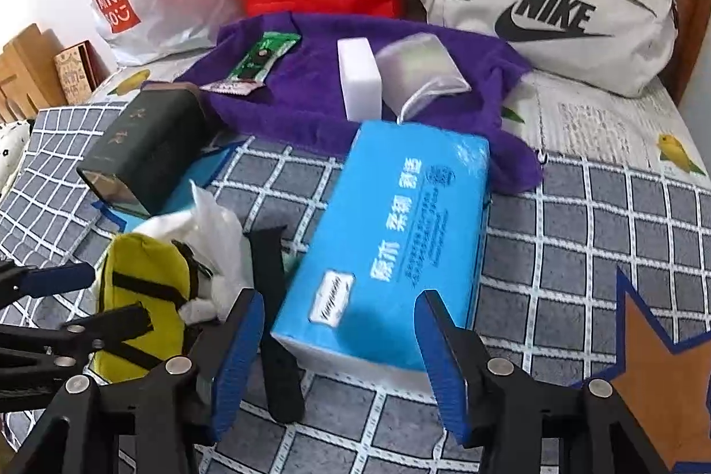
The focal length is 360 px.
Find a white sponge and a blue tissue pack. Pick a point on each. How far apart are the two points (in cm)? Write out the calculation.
White sponge: at (359, 80), depth ≈ 27.6 cm
Blue tissue pack: at (389, 241), depth ≈ 17.5 cm
Difference in the image plane ≈ 12.0 cm
Depth difference = 27.6 - 17.5 = 10.1 cm
Distance = sqrt(difference in the image plane^2 + depth difference^2) = sqrt(12.0^2 + 10.1^2) = 15.7 cm
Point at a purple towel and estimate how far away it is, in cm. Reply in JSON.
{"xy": [441, 112], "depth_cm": 30.6}
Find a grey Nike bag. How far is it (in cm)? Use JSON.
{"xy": [545, 6], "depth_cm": 29.6}
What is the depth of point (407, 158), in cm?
20.7
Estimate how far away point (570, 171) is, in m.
0.245
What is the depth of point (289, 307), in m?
0.164
